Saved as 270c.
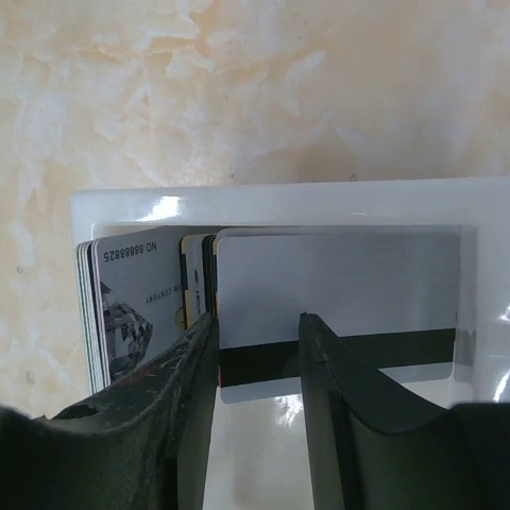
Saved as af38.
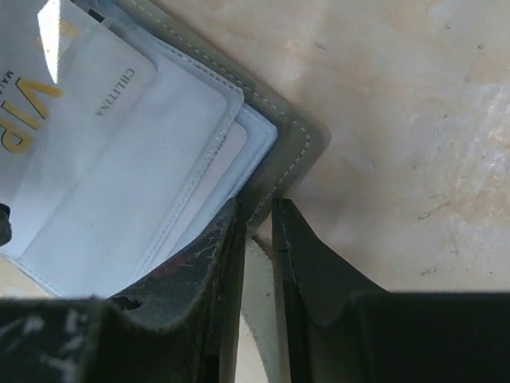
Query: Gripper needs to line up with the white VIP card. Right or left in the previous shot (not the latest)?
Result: Right.
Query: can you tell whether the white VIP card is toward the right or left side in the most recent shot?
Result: Left.
